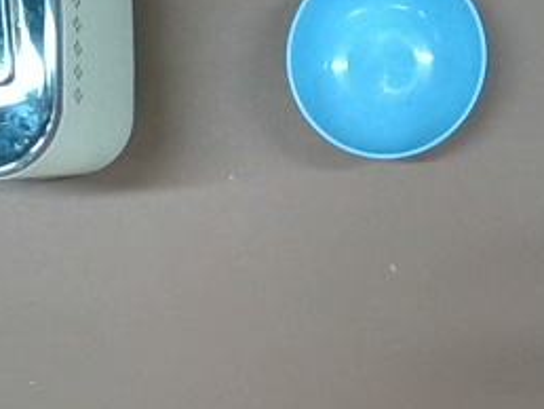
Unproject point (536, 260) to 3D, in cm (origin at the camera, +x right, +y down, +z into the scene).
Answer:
(20.1, 4.3, 60.6)

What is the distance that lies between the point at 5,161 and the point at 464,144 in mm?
324

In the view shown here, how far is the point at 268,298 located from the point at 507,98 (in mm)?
233

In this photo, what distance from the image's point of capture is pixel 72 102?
478mm

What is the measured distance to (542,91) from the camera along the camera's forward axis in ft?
1.972

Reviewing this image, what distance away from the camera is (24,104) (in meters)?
0.459

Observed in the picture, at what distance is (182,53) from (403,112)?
0.557 ft

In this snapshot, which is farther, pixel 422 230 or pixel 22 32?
pixel 422 230

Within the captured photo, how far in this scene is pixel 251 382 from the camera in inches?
24.82

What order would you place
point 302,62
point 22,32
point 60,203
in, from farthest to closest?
point 60,203 > point 302,62 > point 22,32

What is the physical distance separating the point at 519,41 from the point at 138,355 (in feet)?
1.225

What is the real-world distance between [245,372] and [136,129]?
202 millimetres

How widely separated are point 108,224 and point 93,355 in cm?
10.3

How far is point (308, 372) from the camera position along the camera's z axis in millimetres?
626

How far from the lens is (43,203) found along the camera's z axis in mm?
639

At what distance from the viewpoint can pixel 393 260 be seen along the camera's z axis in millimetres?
617

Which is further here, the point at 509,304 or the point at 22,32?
the point at 509,304

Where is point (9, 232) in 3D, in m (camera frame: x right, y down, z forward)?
(-0.199, 0.023, 0.643)

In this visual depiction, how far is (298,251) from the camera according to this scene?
62.3cm

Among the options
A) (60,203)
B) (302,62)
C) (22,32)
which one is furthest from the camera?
(60,203)

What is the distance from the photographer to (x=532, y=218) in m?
0.605

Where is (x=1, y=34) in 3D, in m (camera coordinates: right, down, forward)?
(-0.143, -0.089, 0.458)
